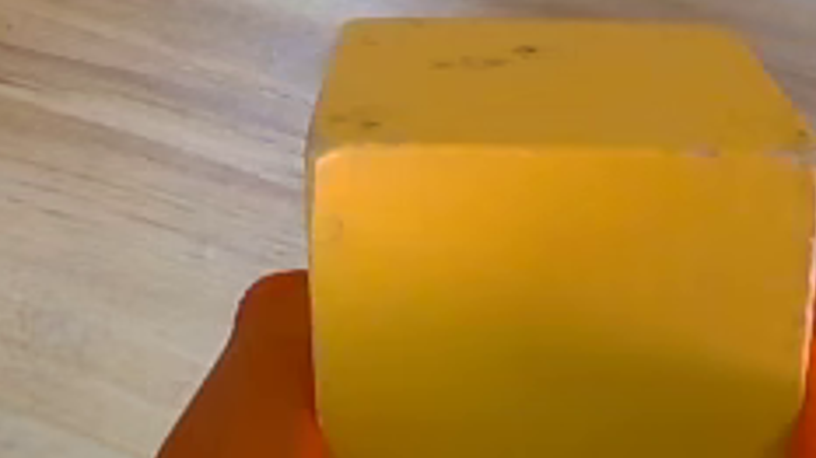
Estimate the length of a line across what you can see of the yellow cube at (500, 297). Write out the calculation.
Real size ≈ 4.2 cm
Opposite edges: (313, 297), (810, 297)
Size in the image = 810 − 313 = 497 px
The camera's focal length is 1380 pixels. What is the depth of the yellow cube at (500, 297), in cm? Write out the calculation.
Depth = focal length × real size ÷ size in the image = 1380 × 4.2 ÷ 497 = 11.7 cm
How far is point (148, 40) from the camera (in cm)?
24.7
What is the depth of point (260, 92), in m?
0.249
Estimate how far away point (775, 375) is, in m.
0.119
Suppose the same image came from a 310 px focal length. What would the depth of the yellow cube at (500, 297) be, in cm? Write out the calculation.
Depth = focal length × real size ÷ size in the image = 310 × 4.2 ÷ 497 = 2.6 cm
